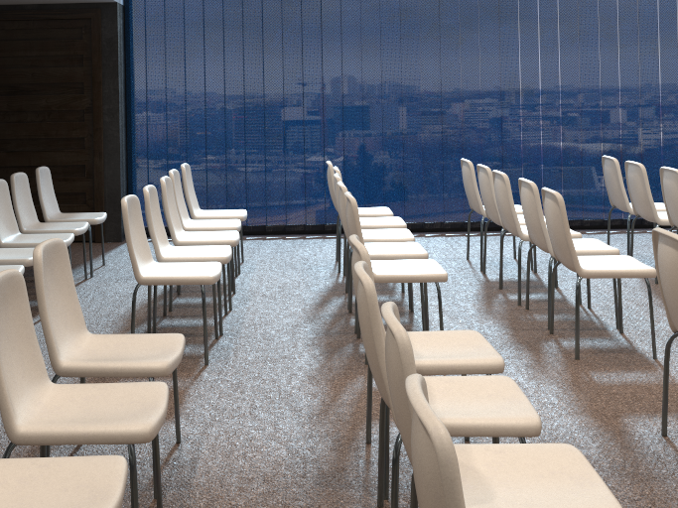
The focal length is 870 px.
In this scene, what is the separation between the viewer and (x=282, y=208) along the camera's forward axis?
915cm

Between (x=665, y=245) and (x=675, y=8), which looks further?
(x=675, y=8)

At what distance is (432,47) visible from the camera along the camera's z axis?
8.92m

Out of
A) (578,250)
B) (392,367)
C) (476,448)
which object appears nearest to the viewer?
(392,367)

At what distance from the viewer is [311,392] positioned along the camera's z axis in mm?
4476

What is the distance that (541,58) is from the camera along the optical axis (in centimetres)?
897

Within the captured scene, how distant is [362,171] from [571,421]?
17.4 feet

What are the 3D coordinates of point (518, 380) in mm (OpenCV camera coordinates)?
(896, 615, 4660)

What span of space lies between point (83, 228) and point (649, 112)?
19.2ft

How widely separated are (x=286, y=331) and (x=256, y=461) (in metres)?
1.92

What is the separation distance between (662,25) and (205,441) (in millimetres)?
7154

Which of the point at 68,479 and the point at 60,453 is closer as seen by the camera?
the point at 68,479

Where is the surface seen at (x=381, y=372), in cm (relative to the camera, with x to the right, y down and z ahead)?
(12, 35, 275)

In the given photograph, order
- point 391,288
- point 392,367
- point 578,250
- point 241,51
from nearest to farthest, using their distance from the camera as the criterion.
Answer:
1. point 392,367
2. point 578,250
3. point 391,288
4. point 241,51

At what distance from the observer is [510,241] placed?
344 inches

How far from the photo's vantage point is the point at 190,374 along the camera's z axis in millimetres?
4743

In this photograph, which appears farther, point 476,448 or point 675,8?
point 675,8

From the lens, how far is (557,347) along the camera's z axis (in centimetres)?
522

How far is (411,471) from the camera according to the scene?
360cm

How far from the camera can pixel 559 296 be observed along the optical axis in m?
6.47

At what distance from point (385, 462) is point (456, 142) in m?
6.16

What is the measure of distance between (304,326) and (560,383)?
1.69m

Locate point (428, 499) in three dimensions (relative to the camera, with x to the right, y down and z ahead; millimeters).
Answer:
(153, 421, 1654)
